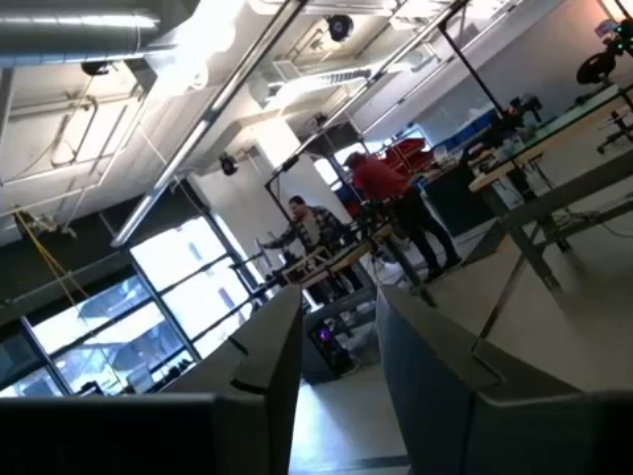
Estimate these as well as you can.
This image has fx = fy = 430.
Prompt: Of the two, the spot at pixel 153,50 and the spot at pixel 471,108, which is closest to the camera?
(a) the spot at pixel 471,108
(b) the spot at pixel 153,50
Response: b

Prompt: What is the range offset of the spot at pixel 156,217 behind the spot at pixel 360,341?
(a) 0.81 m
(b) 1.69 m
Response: b

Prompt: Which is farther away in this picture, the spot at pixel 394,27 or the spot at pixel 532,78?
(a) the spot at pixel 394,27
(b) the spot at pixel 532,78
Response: a

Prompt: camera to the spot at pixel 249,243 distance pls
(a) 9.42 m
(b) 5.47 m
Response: b

